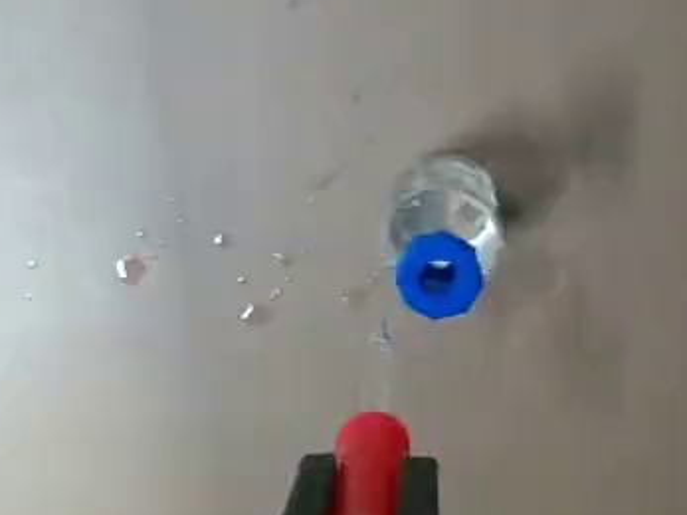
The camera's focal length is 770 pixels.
(1) does the blue plastic collar at (446, 240) sit further than 7.3 inches away from the lens
(Y/N)
Solution: Y.
(2) How far back from the lens is the spot at (94, 206) in inches? Roughly is fine.
Solution: Somewhere near 17 inches.
(3) Say the depth of the spot at (379, 315). [inches] Roughly is fine.
Solution: About 17 inches.
(4) How far off is the spot at (509, 131) from whoever took this picture in inches? Roughly is fine.
Solution: The spot at (509, 131) sits about 15 inches away.
(5) Compared with the spot at (301, 218), is the spot at (438, 228) farther from the camera? (Y/N)
Solution: N.
